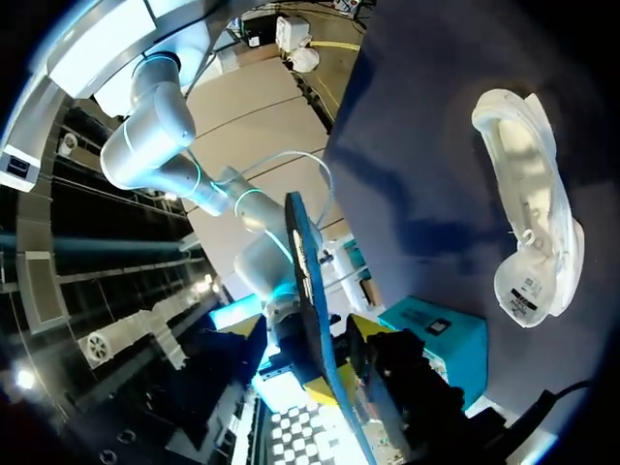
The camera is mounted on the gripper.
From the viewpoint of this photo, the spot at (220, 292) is 6467mm away.
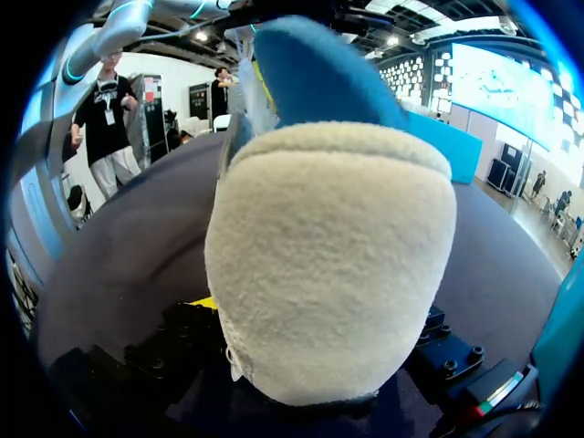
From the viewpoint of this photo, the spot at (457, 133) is 308mm away.
